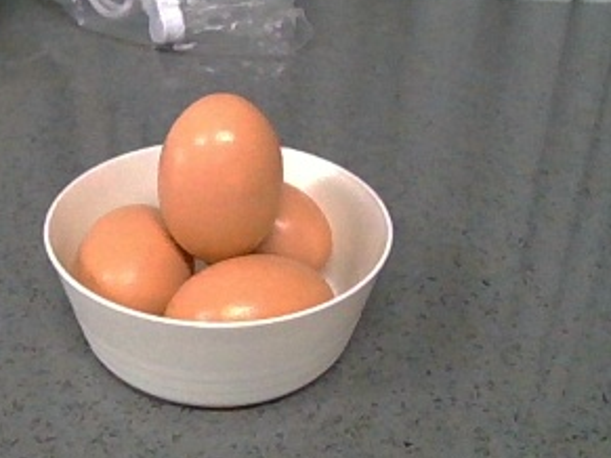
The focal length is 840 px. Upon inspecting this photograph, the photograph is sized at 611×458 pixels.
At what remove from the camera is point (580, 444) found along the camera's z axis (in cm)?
27.0

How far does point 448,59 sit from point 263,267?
34.0 cm

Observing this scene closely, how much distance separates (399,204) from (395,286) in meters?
0.066

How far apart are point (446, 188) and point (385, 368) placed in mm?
140

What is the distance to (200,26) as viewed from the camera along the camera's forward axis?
545 millimetres

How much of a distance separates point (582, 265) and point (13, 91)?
32.7 centimetres

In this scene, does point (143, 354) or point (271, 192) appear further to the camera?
point (271, 192)

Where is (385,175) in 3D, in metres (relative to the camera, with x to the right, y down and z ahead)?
(0.039, -0.027, 0.419)

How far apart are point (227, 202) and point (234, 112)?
0.030 meters

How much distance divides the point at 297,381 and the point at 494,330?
0.087m

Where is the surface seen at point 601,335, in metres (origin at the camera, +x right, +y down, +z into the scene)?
(0.107, 0.039, 0.318)

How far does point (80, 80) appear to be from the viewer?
1.653ft

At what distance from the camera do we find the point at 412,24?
0.626 m

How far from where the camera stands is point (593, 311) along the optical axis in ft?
1.085

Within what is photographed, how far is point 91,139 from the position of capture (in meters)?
0.433

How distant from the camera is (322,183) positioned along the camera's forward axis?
321 millimetres

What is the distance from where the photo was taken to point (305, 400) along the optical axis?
0.277 meters

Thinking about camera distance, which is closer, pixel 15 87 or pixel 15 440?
pixel 15 440

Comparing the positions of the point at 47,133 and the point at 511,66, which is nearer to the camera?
the point at 47,133

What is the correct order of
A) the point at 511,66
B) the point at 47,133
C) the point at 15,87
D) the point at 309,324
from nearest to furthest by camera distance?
the point at 309,324 → the point at 47,133 → the point at 15,87 → the point at 511,66

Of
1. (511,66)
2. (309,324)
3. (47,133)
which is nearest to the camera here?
(309,324)

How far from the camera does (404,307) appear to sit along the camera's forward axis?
0.324 meters

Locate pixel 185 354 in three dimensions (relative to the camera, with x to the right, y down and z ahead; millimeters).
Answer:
(-35, 37, 245)
